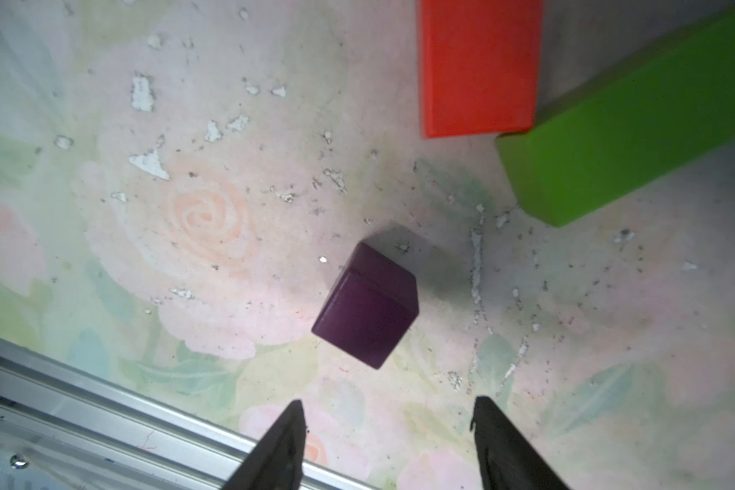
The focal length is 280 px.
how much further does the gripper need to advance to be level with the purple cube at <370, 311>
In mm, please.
Projected onto the approach axis, the distance from the fingertips to the purple cube at <370, 311> comes to 14 mm.
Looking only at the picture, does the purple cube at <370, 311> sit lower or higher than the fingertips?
The purple cube at <370, 311> is higher in the picture.
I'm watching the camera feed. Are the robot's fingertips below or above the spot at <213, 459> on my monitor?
The robot's fingertips appear above the spot at <213, 459> in the picture.
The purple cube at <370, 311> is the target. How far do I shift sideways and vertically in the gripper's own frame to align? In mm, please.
To line the gripper up with the purple cube at <370, 311> in its own frame, it should move 5 mm left and 26 mm up.
